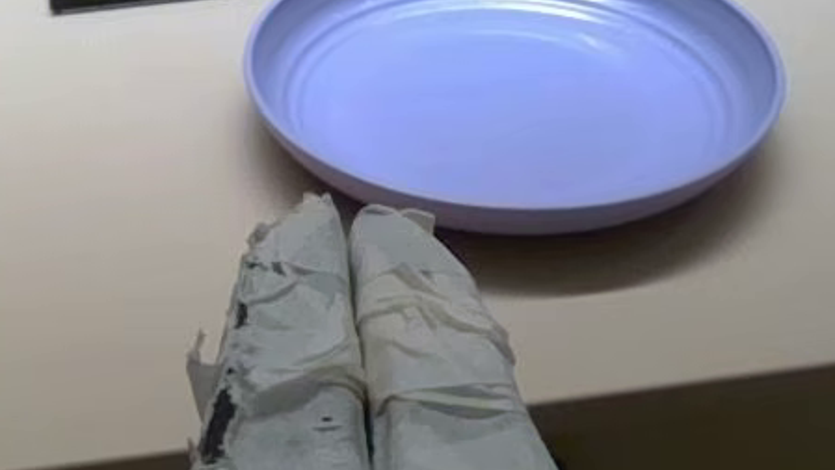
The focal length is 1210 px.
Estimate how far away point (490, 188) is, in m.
0.423
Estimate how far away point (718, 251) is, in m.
0.405
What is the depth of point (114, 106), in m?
0.486
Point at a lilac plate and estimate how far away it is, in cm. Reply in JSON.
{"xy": [512, 80], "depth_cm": 47.9}
